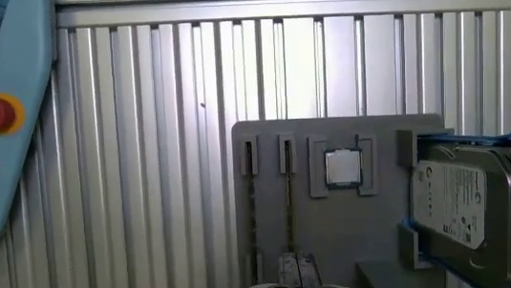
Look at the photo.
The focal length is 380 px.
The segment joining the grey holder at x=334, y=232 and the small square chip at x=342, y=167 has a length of 0.066 metres.
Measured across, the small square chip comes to 0.034 metres.
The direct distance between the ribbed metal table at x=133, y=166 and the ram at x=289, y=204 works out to 0.158 metres.
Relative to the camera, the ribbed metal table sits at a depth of 0.371 metres.
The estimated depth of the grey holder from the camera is 0.371 metres.
